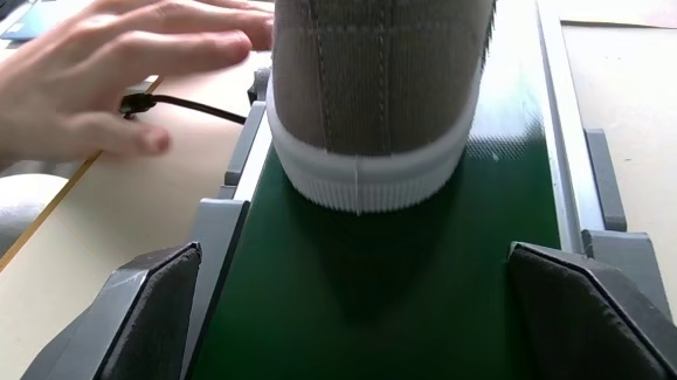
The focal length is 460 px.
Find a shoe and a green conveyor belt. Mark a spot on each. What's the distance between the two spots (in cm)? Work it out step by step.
Shoe: pixel (381, 35), depth ≈ 7.6 cm
Green conveyor belt: pixel (366, 349), depth ≈ 9.6 cm
Difference in the image plane ≈ 5.7 cm
Depth difference = 9.6 − 7.6 = 2.0 cm
Straight-line distance = √(difference in the image plane² + depth difference²) = √(5.7² + 2.0²) = 6.0 cm
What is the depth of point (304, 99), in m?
0.09
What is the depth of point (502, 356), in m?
0.09
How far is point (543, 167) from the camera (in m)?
0.12
